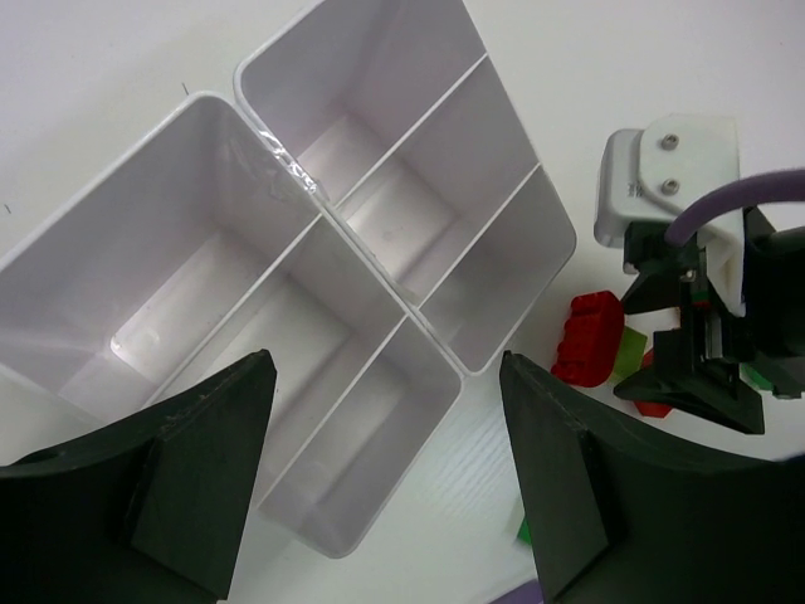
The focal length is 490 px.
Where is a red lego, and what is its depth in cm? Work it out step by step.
Location: (594, 327)
Edge pixels: (565, 330), (618, 346)
Size in the image = sqrt((618 - 565)^2 + (346 - 330)^2) = 55 px
Actual size: about 3.4 cm
Distance = focal length * actual size / size in the image = 490 * 3.4 / 55 = 30.3 cm
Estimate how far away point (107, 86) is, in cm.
25.7
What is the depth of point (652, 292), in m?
0.293
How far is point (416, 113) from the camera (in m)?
0.252
